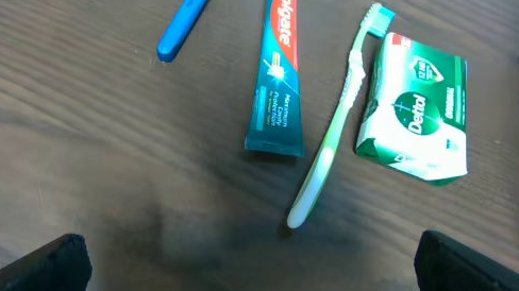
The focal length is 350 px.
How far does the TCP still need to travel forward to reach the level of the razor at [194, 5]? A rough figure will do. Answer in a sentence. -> The approach-axis offset between the TCP and the razor at [194, 5] is 17 cm.
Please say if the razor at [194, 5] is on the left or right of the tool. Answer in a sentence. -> Horizontally, the razor at [194, 5] is offset from the gripper to the left.
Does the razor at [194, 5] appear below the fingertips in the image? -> No.
